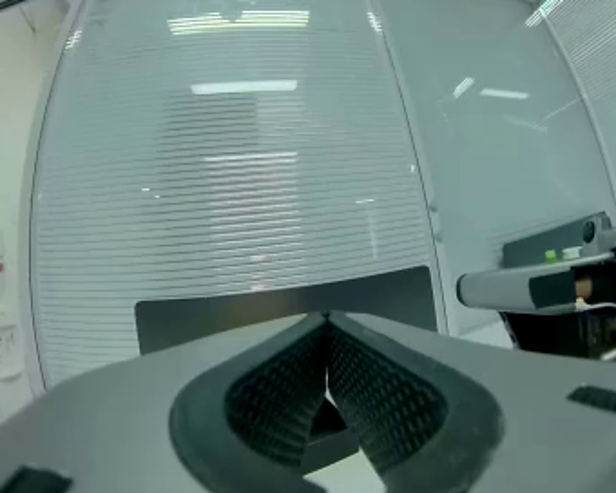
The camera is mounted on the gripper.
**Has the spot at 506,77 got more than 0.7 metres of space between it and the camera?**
yes

